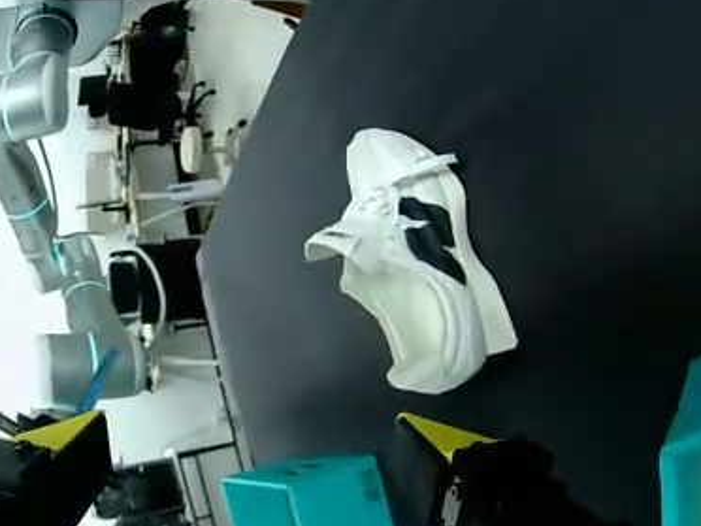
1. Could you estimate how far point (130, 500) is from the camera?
Maybe 79.8 inches.
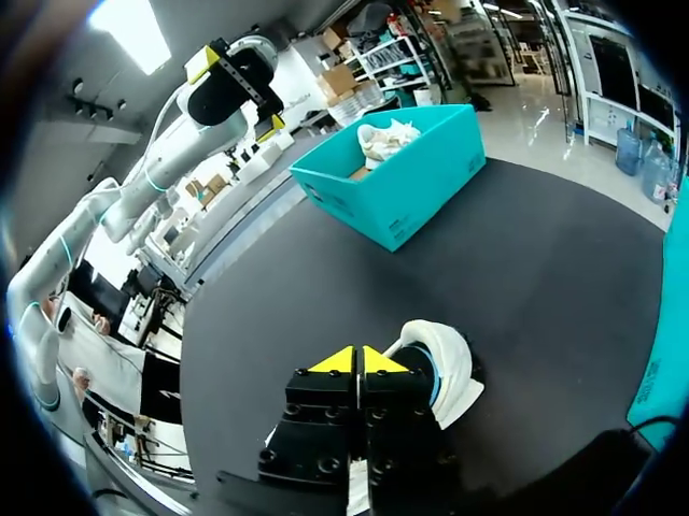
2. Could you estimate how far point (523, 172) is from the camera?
Maybe 13.1 inches.
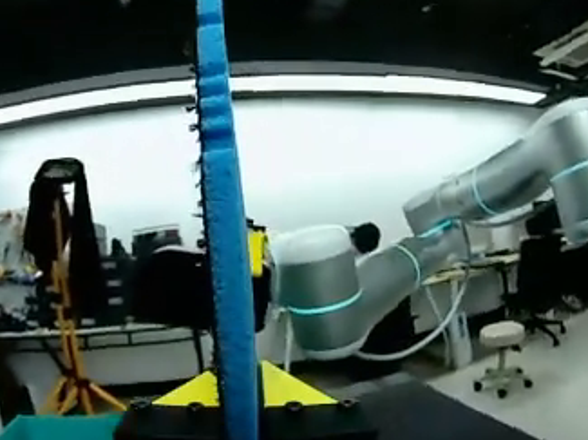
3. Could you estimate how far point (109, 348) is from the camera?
Maybe 111.6 inches.
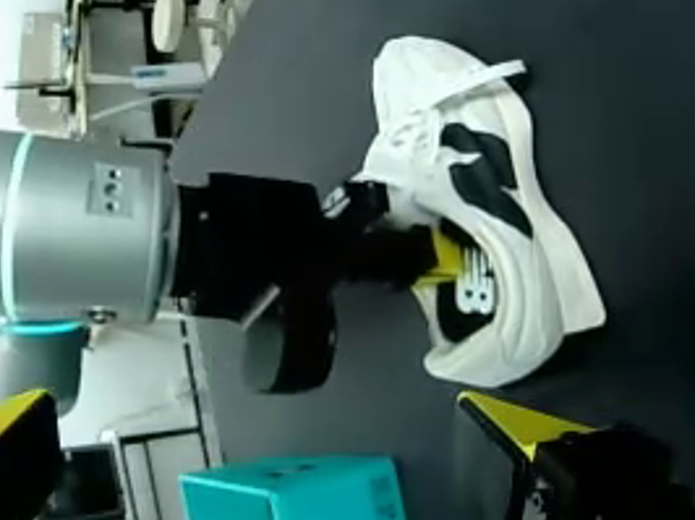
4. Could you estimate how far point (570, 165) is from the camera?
Maybe 14.3 inches.
